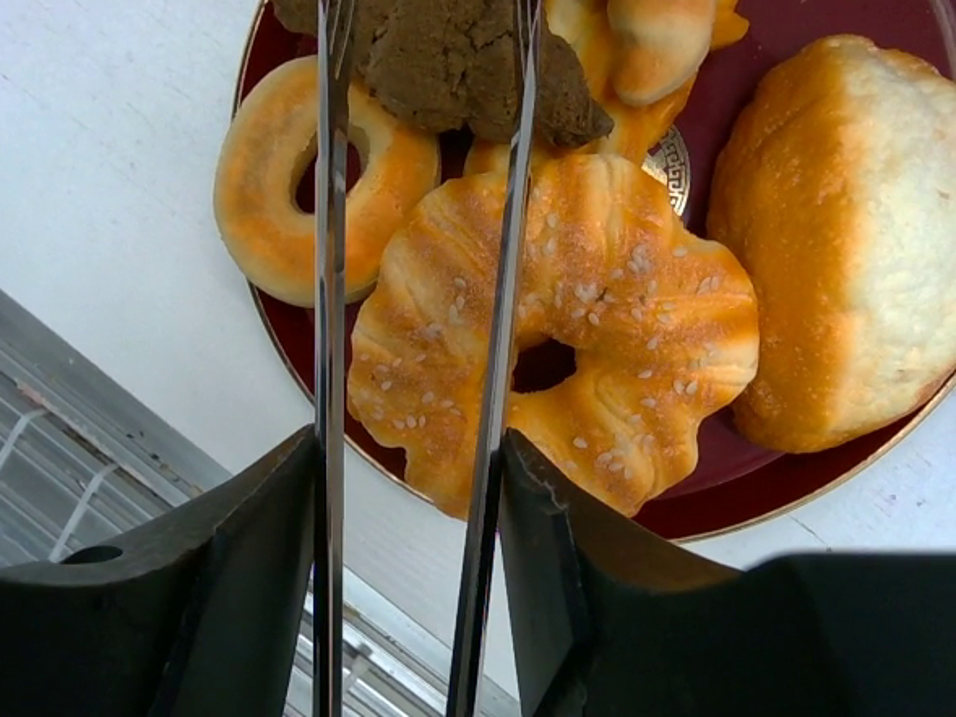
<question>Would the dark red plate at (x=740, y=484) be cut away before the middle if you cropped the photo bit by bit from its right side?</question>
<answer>yes</answer>
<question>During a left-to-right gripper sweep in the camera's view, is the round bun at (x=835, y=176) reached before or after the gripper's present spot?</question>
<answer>after</answer>
